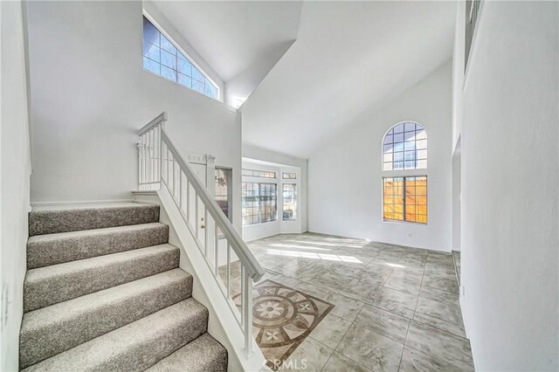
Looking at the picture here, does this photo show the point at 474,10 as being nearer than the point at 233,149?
Yes

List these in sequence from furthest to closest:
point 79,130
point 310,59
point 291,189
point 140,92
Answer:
point 291,189
point 310,59
point 140,92
point 79,130

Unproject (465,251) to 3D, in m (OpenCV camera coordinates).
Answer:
(2.12, 0.75, 2.32)

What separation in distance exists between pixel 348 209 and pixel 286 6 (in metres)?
5.70

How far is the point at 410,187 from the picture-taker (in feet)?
19.5

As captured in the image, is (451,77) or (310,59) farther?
(451,77)

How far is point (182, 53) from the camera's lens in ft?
13.0

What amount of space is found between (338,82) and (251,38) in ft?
6.89

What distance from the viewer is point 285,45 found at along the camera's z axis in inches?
139

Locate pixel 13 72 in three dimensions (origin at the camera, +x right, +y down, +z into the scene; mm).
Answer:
(-1140, -488, 872)

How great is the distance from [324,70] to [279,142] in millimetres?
2446

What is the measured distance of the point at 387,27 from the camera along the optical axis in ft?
11.9

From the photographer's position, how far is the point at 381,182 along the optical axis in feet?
20.8

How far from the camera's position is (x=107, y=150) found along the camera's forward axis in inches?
111

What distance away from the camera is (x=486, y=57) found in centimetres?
140

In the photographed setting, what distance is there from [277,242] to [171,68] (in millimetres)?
5128

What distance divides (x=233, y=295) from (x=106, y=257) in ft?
6.31

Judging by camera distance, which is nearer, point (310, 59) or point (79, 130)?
point (79, 130)

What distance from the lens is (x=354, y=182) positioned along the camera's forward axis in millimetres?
6855

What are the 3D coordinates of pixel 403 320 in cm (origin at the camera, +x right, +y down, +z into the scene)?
(152, 166, 251)

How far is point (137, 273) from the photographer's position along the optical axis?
155 centimetres

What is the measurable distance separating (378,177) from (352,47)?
3.88m

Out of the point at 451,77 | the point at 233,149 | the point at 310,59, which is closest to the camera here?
the point at 310,59
